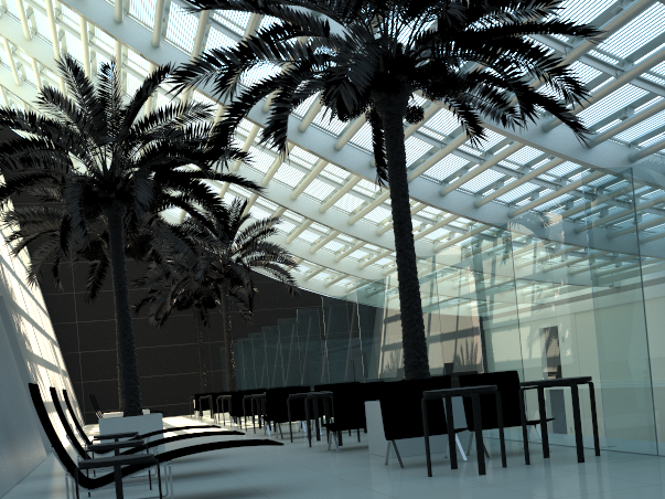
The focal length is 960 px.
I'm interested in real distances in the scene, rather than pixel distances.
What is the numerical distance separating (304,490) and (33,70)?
25.9 m

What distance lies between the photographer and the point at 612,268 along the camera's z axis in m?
8.56

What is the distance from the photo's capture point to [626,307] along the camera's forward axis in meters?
8.54

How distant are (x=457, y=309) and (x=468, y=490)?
20.4 ft

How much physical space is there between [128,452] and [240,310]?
30.8 m

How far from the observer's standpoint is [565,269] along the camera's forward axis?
10.1 metres

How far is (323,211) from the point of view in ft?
97.5

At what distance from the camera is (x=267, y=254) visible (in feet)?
97.2

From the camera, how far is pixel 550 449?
997 cm

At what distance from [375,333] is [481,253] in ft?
18.7

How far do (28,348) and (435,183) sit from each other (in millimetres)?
10428

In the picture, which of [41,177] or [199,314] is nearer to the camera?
[41,177]

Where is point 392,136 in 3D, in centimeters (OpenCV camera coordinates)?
(73, -136, 1190)

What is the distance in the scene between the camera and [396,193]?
1181 cm

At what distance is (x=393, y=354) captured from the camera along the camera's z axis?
16.6 m

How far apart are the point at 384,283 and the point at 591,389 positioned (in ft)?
26.7

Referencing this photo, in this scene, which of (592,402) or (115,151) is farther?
(115,151)

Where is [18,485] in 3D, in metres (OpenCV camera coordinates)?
(-3.89, 2.93, 12.00)

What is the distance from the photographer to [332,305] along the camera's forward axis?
19.6 meters

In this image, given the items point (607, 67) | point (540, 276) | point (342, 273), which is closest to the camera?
point (540, 276)

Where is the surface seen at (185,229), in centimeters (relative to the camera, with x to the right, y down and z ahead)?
(-343, -44, 2317)

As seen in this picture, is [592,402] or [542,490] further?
[592,402]

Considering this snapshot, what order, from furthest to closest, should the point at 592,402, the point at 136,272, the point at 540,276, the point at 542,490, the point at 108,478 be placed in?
the point at 136,272 > the point at 540,276 > the point at 592,402 > the point at 108,478 > the point at 542,490
